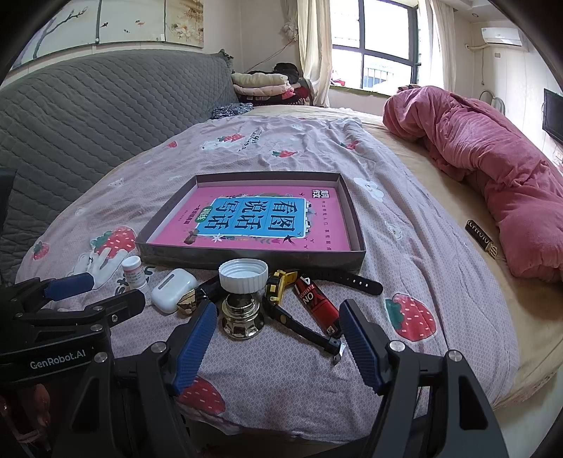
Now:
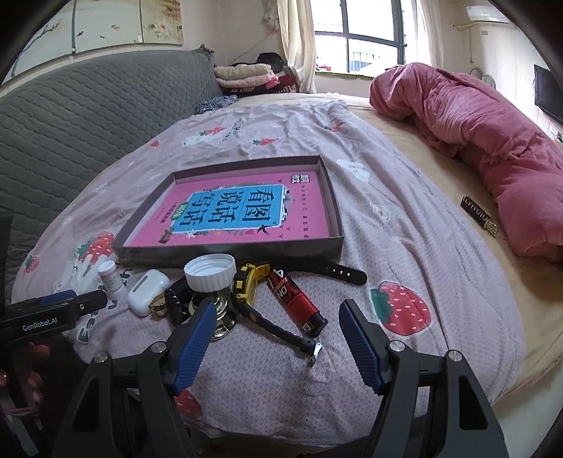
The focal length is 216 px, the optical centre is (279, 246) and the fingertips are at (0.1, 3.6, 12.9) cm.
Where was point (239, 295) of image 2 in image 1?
[272, 298]
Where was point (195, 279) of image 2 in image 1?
[230, 280]
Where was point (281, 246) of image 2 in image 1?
[307, 256]
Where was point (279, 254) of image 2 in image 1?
[305, 263]
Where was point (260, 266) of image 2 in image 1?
[290, 273]
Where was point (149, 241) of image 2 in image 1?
[173, 241]
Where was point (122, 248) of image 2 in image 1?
[145, 245]
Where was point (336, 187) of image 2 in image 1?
[355, 205]
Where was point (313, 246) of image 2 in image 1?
[335, 258]
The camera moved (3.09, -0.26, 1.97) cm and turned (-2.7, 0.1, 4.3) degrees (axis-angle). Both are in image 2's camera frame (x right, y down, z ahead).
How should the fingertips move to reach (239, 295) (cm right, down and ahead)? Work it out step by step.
Match in image 1: (272, 298)
Lens distortion: small
With the camera's turn undone = (272, 298) rotated by (2.7, -0.1, -4.3) degrees = (275, 288)
Shift in x = 275 - 239 = 36 px
Pixels from centre = 275 - 279 = -4 px
Depth = (focal length × move right - pixels from centre × move ahead) / shift = (216 × 3.09 - (-4) × 1.97) / 36 = (667.44 - (-7.88)) / 36 = 675.32 / 36 = 18.8 cm
Right of the camera ≈ -3.6 cm
Down from the camera ≈ 4.4 cm
From the fingertips = (right, down, depth) - fingertips = (-3.6, 4.4, 18.8) - (0.1, 3.6, 12.9) = (-3.7, 0.8, 5.9) cm
Is that point where the fingertips would close? no
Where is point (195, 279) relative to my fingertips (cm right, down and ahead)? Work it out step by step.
Match in image 1: (230, 280)
Lens distortion: too large to triangulate
Depth ≈ 18.0 cm
Right of the camera ≈ -7.4 cm
Down from the camera ≈ 2.9 cm
From the fingertips = (right, down, depth) - fingertips = (-7.4, 2.9, 18.0) - (0.1, 3.6, 12.9) = (-7.5, -0.7, 5.1) cm
Is that point where the fingertips would close? no
